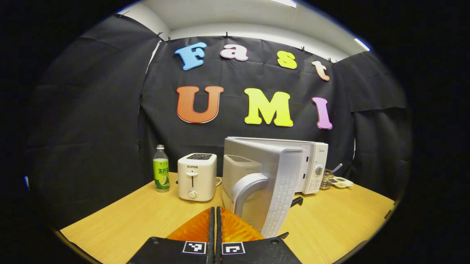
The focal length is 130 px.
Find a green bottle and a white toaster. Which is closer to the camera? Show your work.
Green bottle: pixel (161, 160), depth ≈ 43.2 cm
White toaster: pixel (197, 163), depth ≈ 38.8 cm
Compare the depths: 38.8 < 43.2
Closer: white toaster
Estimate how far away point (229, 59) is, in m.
0.746
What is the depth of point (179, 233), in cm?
8.0
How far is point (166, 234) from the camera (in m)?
0.222
